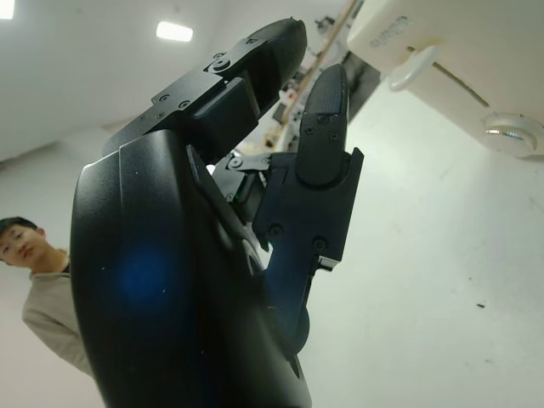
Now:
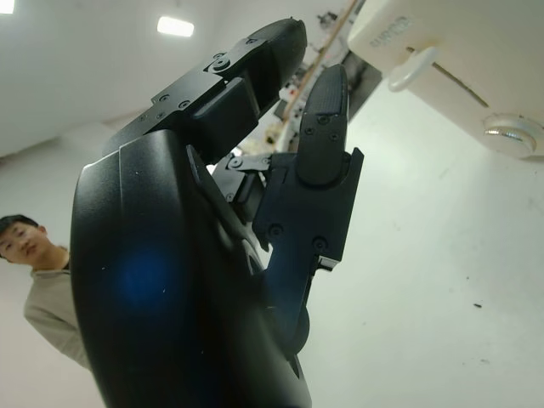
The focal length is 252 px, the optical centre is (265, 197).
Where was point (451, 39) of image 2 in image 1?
[451, 38]
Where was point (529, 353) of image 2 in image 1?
[533, 353]
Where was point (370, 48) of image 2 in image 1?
[370, 48]
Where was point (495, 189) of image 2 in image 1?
[495, 189]
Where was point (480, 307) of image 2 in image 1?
[483, 307]
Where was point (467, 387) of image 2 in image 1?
[471, 388]
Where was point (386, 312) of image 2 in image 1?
[388, 313]
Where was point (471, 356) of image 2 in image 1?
[474, 357]
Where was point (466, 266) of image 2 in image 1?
[468, 266]
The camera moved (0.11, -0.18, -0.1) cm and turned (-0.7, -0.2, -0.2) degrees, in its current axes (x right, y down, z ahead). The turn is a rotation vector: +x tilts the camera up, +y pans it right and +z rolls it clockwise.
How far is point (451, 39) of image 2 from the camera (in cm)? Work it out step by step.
Same point in image 1: (451, 38)
Lens distortion: small
With the camera's turn undone = (451, 38) rotated by (0.7, 0.2, 0.2) degrees = (454, 34)
Disparity in y = 34 - 39 = -5 px, too small to triangulate
Depth ≈ 12.6 cm
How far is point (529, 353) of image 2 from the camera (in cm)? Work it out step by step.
Same point in image 1: (533, 353)
Lens distortion: too large to triangulate
Depth ≈ 13.2 cm
